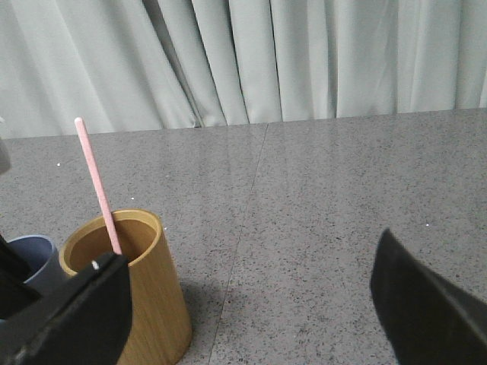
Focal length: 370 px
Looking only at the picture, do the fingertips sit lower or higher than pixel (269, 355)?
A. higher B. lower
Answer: A.
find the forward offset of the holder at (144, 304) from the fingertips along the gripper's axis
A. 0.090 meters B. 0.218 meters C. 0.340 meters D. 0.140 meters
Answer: D.
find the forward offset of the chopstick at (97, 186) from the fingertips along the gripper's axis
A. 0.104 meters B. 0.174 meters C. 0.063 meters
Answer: B.
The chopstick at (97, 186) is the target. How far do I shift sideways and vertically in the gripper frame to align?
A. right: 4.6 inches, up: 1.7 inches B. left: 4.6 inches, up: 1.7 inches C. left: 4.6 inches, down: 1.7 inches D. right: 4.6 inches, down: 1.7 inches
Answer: C.
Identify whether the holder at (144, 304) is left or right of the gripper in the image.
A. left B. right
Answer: A.
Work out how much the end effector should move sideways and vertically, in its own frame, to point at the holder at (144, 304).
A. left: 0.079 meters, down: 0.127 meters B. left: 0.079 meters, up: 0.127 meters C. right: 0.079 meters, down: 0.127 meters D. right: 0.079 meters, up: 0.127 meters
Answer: A.
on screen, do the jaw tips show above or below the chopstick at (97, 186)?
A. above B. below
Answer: B.
